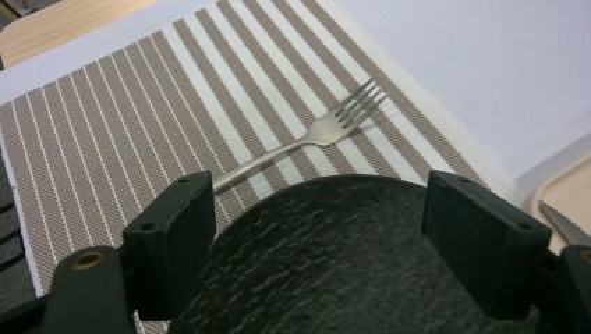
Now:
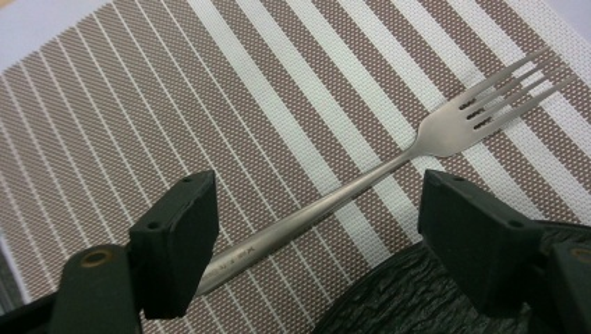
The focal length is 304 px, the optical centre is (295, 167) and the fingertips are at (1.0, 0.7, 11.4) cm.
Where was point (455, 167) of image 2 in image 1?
[330, 152]
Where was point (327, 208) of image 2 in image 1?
[243, 175]
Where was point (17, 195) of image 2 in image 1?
[43, 198]
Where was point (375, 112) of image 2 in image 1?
[282, 118]
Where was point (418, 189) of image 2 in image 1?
[305, 167]
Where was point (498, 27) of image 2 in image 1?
[356, 62]
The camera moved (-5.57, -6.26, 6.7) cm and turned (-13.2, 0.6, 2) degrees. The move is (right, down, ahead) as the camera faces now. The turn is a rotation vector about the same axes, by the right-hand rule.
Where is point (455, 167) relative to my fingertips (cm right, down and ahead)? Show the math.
Same point in image 1: (330, 152)
Lens distortion: small
Without the rotation = (330, 152) rotated by (13.2, -0.6, -2) degrees = (326, 79)
Shift in x = 326 - 455 = -129 px
Pixels from centre = 326 - 295 = 31 px
Depth = (focal length × move right - pixels from centre × move ahead) / shift = (304 × (-5.57) - 31 × 6.7) / (-129) = (-1693.28 - 207.7) / (-129) = -1900.98 / (-129) = 14.7 cm
Right of the camera = (x - centre x) × depth / focal length = (455 - 295) × 14.7 / 304 = 7.7 cm
Down from the camera = (y - centre y) × depth / focal length = (167 - 167) × 14.7 / 304 = 0.0 cm
From the fingertips = (right, down, depth) - fingertips = (7.7, 0.0, 14.7) - (1.0, 0.7, 11.4) = (6.7, -0.7, 3.3) cm
Would the fingertips close on that exact spot? no
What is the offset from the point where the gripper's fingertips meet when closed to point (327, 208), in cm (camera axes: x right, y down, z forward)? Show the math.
Same point in image 1: (243, 175)
Lens distortion: small
Without the rotation = (243, 175) rotated by (13.2, -0.6, -2) degrees = (238, 106)
Shift in y = 106 - 208 = -102 px
Pixels from centre = 106 - 167 = -61 px
Depth = (focal length × move down - pixels from centre × move ahead) / shift = (304 × (-6.26) - (-61) × 6.7) / (-102) = (-1903.04 - (-408.7)) / (-102) = -1494.34 / (-102) = 14.7 cm
Right of the camera = (x - centre x) × depth / focal length = (327 - 295) × 14.7 / 304 = 1.5 cm
Down from the camera = (y - centre y) × depth / focal length = (208 - 167) × 14.7 / 304 = 2.0 cm
From the fingertips = (right, down, depth) - fingertips = (1.5, 2.0, 14.7) - (1.0, 0.7, 11.4) = (0.5, 1.3, 3.3) cm
Would the fingertips close on that exact spot? no
